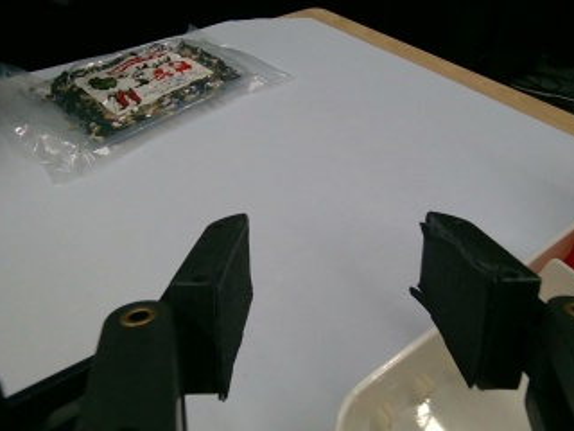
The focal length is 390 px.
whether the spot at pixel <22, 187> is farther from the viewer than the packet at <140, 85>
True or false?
False.
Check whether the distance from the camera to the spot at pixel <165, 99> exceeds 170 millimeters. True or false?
True.
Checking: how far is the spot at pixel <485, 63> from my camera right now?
Looks like 150.7 centimeters.
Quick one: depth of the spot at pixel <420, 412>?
That's 19.2 centimeters.
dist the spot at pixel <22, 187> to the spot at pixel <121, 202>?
Approximately 9.4 centimeters.
